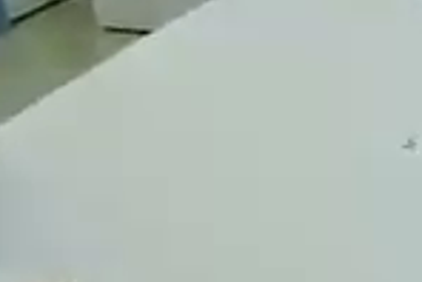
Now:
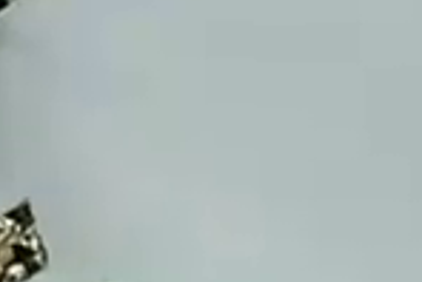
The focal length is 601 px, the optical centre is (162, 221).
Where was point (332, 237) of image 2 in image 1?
[313, 280]
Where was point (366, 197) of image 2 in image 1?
[327, 255]
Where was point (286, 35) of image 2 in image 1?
[235, 162]
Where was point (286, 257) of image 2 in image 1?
out of view
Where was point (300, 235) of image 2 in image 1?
[291, 281]
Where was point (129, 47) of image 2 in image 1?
[109, 173]
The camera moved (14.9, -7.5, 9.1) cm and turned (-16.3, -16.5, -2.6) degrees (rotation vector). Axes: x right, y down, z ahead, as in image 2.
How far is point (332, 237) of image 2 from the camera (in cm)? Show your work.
Match in image 1: (313, 280)
Lens distortion: too large to triangulate
Estimated depth ≈ 29.5 cm
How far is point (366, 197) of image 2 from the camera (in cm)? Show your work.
Match in image 1: (327, 255)
Lens distortion: too large to triangulate
Estimated depth ≈ 30.3 cm
